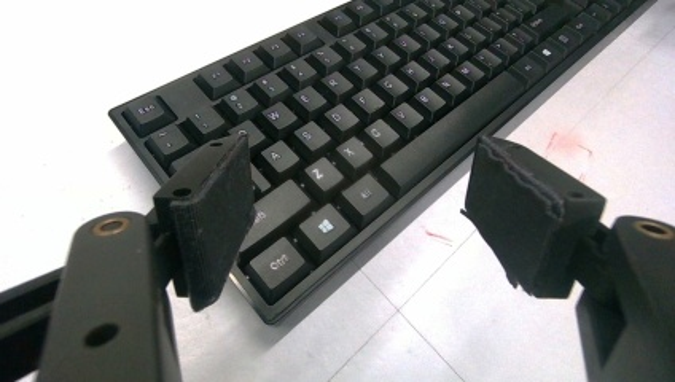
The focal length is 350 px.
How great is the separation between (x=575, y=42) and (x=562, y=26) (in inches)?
0.92

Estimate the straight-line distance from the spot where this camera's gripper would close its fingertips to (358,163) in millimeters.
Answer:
51

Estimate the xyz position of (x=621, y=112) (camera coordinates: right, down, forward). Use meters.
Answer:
(0.185, -0.052, 0.224)

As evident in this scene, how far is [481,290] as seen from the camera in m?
0.152

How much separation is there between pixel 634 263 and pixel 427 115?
0.130 m

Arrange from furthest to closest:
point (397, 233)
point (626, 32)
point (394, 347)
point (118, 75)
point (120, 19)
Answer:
point (626, 32)
point (120, 19)
point (118, 75)
point (397, 233)
point (394, 347)

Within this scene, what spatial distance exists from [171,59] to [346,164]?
0.133 m

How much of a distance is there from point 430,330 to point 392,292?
0.021 m

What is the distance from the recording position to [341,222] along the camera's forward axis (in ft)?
0.469

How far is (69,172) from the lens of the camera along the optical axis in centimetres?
16.1

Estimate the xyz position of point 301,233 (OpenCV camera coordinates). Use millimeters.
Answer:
(-15, 17, 139)

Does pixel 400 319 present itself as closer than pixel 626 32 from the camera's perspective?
Yes

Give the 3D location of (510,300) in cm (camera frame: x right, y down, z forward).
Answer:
(7.6, 4.8, 15.1)

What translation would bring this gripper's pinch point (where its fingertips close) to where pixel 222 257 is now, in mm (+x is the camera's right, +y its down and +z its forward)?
(-34, 21, -20)

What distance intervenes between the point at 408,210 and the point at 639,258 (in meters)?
0.108

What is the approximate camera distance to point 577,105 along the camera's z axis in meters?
0.223

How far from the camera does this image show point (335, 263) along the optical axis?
137mm

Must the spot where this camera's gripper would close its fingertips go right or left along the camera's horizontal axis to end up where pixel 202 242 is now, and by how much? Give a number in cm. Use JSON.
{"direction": "left", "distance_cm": 3.5}

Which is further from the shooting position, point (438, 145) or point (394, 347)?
point (438, 145)

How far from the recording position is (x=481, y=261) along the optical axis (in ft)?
0.523

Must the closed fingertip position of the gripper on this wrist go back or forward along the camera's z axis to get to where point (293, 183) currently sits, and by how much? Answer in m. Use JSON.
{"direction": "forward", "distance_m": 0.041}

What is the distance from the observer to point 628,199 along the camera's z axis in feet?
0.612

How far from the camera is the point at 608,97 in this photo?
23.0cm

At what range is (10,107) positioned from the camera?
0.177 metres

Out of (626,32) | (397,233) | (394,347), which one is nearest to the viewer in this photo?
(394,347)

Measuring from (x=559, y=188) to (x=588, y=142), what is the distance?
16.5 cm

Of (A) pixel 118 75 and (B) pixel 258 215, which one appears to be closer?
(B) pixel 258 215
